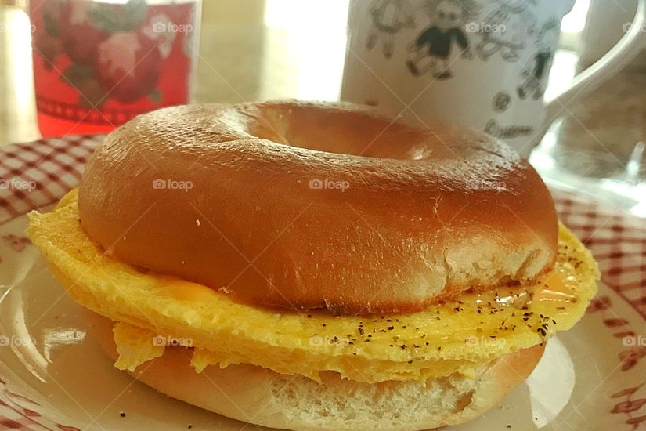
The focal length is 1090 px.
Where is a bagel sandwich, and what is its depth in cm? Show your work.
Position in the image: (317, 262)
Edges: (27, 231), (591, 294)
Apparent span = √((591 - 27)² + (294 - 231)²) = 568 px
Actual span ≈ 12.3 cm
Depth = focal length × actual span / apparent span = 1090 × 12.3 / 568 = 23.6 cm
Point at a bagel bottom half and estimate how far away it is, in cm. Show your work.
Position in the image: (328, 396)
Edges: (106, 352), (519, 383)
Apparent span = √((519 - 106)² + (383 - 352)²) = 414 px
Actual span ≈ 9.0 cm
Depth = focal length × actual span / apparent span = 1090 × 9.0 / 414 = 23.7 cm
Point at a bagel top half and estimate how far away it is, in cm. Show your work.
Position in the image: (317, 204)
Edges: (82, 184), (556, 227)
Apparent span = √((556 - 82)² + (227 - 184)²) = 476 px
Actual span ≈ 10.4 cm
Depth = focal length × actual span / apparent span = 1090 × 10.4 / 476 = 23.8 cm
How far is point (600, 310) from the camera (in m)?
0.313
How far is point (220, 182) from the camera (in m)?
0.237
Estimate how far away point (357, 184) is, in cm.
23.8
